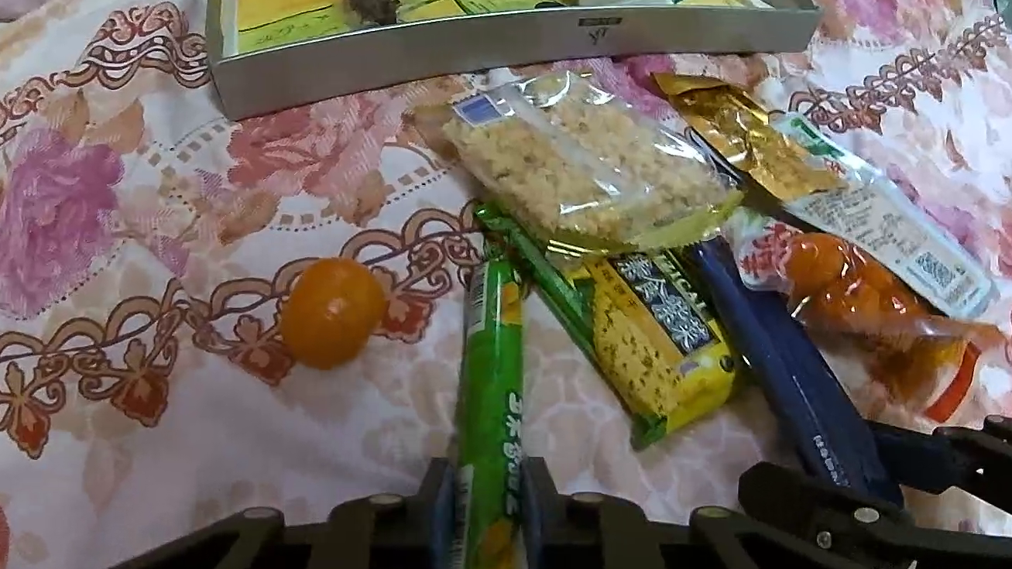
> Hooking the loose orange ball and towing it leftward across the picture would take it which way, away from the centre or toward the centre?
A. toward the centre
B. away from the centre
B
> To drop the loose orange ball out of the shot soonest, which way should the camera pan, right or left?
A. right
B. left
A
